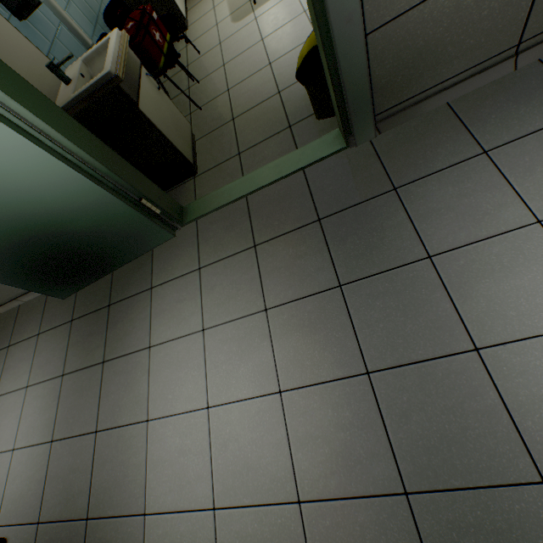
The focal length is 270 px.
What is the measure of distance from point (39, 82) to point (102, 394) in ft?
7.71

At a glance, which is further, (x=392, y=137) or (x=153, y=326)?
(x=153, y=326)

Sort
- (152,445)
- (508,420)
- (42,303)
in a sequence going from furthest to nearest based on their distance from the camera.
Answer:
(42,303), (152,445), (508,420)

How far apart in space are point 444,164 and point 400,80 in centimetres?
56

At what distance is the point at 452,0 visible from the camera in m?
1.31

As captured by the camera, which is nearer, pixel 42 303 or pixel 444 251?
pixel 444 251

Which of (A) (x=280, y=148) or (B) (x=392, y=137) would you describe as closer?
(B) (x=392, y=137)

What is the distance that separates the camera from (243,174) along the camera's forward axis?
2332mm

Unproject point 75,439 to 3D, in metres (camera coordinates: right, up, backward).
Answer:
(-1.49, -1.28, -2.07)

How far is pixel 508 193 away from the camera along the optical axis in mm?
1428

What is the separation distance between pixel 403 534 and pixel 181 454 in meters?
1.23

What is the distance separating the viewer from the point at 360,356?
1.45 m

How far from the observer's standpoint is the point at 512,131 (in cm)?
153

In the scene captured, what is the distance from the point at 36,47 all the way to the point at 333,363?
3.08m

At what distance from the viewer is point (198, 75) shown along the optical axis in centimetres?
330

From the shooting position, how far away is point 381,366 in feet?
4.56

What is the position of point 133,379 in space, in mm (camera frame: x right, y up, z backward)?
(-1032, -810, -2033)

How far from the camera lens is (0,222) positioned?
71.3 inches

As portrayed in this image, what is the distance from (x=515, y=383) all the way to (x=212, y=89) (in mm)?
3579

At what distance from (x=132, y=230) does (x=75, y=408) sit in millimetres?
1499

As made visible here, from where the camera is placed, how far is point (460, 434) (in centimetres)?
117

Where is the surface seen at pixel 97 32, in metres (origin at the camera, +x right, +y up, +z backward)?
(-1.81, 2.49, -2.83)

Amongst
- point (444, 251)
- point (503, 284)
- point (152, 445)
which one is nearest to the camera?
point (503, 284)
